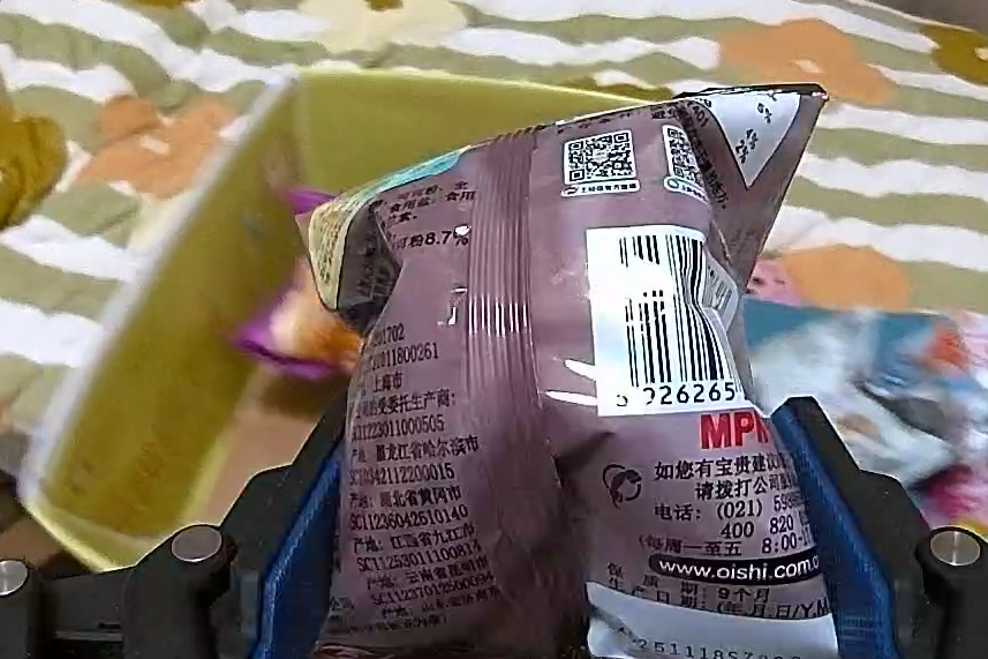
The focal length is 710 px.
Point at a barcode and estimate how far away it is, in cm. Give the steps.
Position in the image: (665, 302)
Opposite edges: (593, 323), (734, 312)
Size in pixels = √((734 - 593)² + (323 - 312)²) = 141 px
Actual size ≈ 2.0 cm
Distance from the camera = focal length · actual size / size in pixels = 710 · 2.0 / 141 = 10.1 cm
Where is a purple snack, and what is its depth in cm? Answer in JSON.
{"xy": [563, 469], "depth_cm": 8.7}
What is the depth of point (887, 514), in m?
0.08
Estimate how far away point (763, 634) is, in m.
0.08
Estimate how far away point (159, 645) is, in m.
0.05
